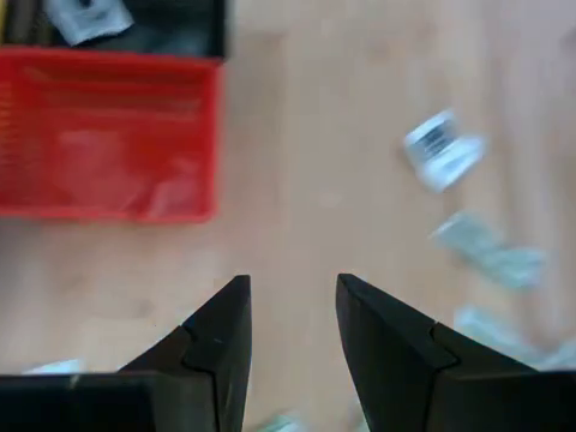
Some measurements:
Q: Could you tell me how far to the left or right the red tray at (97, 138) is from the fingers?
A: My estimate is 13.2 cm to the left.
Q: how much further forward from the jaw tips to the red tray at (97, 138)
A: Something like 20.5 cm.
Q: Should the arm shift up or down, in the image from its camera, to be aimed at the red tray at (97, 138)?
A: Looks like up.
